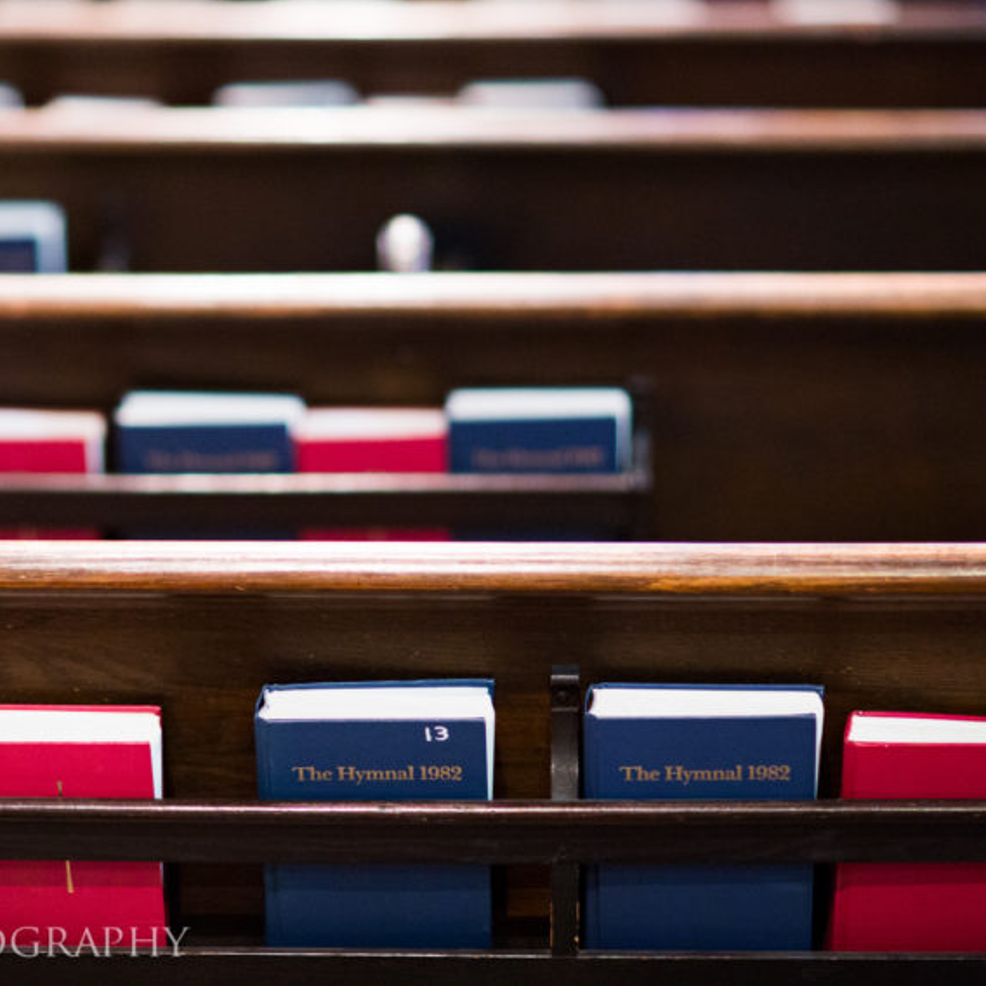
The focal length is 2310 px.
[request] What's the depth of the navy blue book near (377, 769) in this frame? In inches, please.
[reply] 56.5 in.
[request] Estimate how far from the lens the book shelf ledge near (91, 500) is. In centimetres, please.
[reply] 189.2 cm.
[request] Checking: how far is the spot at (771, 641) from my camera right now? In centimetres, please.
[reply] 144.8 cm.
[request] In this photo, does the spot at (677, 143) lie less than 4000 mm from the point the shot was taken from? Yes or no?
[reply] Yes.
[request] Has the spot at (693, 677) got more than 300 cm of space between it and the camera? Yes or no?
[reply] No.
